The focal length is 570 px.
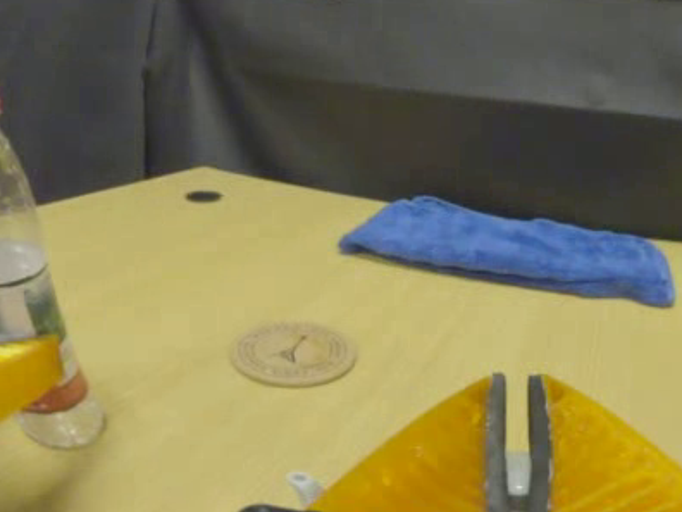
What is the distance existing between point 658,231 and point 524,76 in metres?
0.293

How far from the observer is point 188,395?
1.205 ft

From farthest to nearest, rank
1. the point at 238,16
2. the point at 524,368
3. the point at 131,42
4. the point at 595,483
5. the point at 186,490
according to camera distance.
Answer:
the point at 131,42 > the point at 238,16 > the point at 524,368 > the point at 186,490 > the point at 595,483

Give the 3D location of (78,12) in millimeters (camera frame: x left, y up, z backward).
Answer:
(546, 461, -880)

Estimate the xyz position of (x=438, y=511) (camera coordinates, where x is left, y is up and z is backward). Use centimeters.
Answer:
(-1.3, -5.5, -9.3)

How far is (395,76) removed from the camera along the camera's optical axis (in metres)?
0.751

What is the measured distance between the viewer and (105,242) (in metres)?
0.634

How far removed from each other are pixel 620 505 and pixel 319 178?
2.761ft

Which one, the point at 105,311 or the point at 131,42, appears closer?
the point at 105,311

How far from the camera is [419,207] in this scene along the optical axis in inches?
27.74

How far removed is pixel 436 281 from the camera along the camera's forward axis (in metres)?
0.555

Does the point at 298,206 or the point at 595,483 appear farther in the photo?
the point at 298,206

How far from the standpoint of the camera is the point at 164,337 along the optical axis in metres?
0.442

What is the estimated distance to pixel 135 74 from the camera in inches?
40.14

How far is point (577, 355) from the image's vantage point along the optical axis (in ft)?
1.319

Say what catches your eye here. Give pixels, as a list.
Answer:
- teapot lid (302, 488)

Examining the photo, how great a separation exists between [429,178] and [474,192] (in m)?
0.072

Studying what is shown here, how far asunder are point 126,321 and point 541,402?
0.409m
